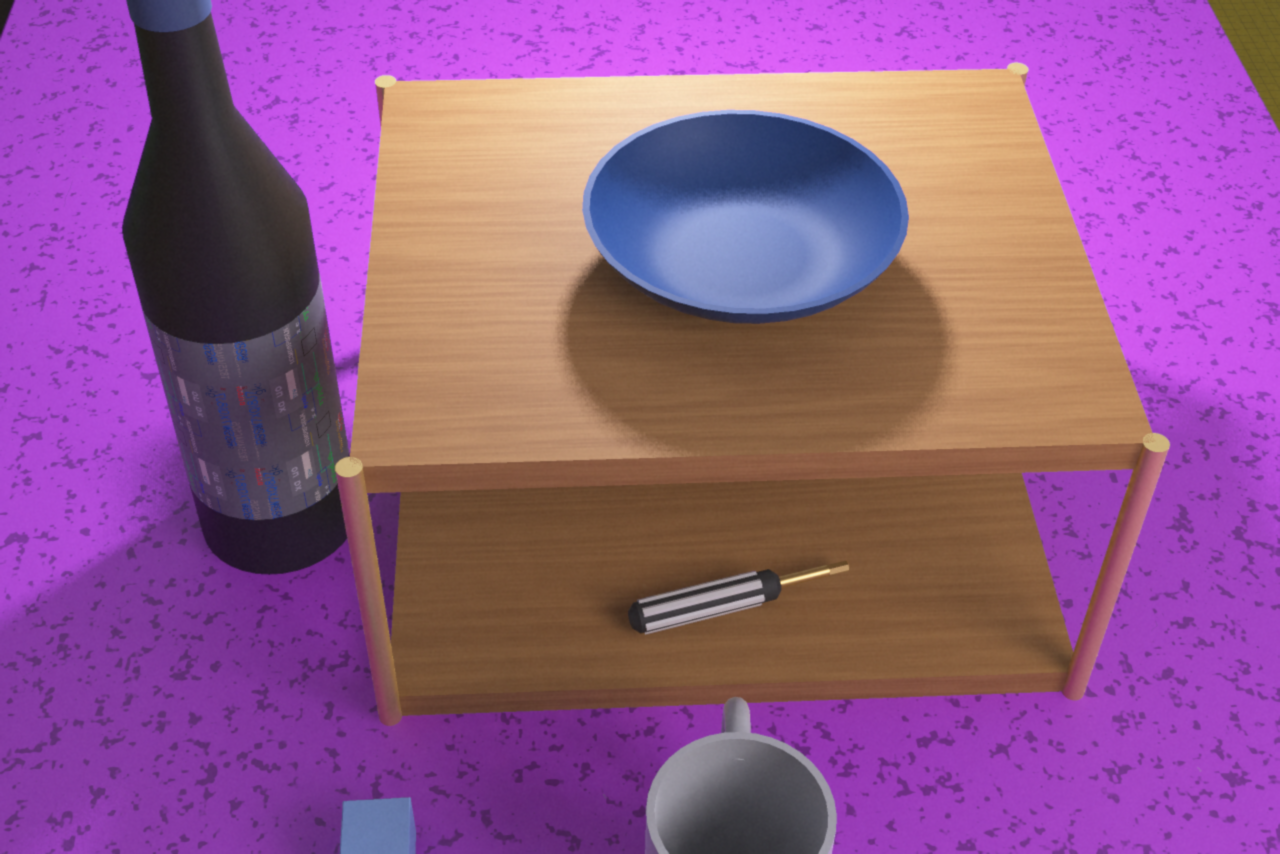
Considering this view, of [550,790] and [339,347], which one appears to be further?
[339,347]

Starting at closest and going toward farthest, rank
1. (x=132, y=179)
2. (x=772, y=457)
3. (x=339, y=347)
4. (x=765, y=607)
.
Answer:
1. (x=772, y=457)
2. (x=765, y=607)
3. (x=339, y=347)
4. (x=132, y=179)

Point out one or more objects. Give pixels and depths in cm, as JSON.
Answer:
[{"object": "mug", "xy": [739, 796], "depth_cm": 65.7}, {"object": "bowl", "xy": [745, 215], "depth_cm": 72.6}]

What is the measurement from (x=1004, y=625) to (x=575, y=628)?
0.20 metres

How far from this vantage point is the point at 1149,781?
0.72 metres

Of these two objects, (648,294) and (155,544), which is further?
(155,544)

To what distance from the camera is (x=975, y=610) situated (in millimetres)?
768

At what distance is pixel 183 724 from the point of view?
737 millimetres

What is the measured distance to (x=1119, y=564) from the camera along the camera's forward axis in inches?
26.89

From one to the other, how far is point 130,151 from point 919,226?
0.54m

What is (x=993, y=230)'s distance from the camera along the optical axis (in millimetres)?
727

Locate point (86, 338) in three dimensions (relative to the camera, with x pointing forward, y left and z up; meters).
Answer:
(0.911, 0.302, 0.048)

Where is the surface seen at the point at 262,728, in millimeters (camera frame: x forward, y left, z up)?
(736, 166, -133)

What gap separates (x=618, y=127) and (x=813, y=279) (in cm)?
13.9

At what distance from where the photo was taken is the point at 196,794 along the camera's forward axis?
28.06 inches

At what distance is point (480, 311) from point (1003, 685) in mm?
288

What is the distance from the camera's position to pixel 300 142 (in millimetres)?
1037

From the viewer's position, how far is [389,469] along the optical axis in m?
0.63
